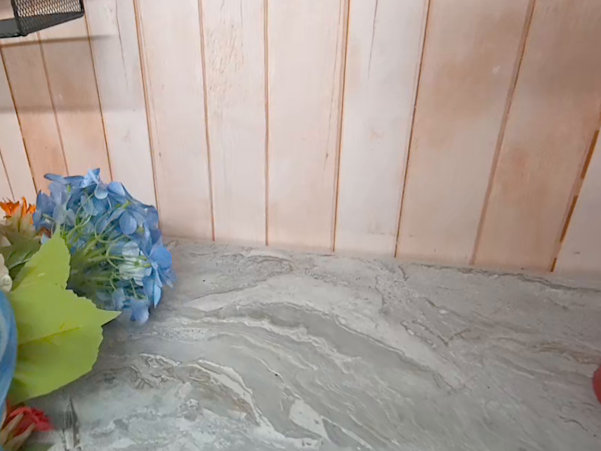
[request] What's the distance to the point at (222, 83) from the camera position?
[reply] The camera is 21.1 inches from the point at (222, 83).
[request] Would you say the point at (314, 66) is behind the point at (286, 336), depth-wise, from the camera's view?
[reply] Yes.
[request] Report the point-to-point distance between the point at (222, 83) and the point at (314, 66).
[reply] About 3.8 inches apart.
[request] How far from the camera would you say the point at (241, 166) is?
[reply] Its depth is about 22.5 inches.
[request] From this vantage point, how far off is the point at (491, 12)?
[reply] It's roughly 19.1 inches from the lens.
[request] Is the point at (12, 133) in excess of 60 inches from the lens?
[reply] No.
[request] What's the camera depth reading for the point at (448, 132)?
[reply] 20.8 inches.
[request] If you stretched a string from the point at (286, 336) straight to the point at (448, 132), how long would it be?
[reply] I'd say 9.5 inches.
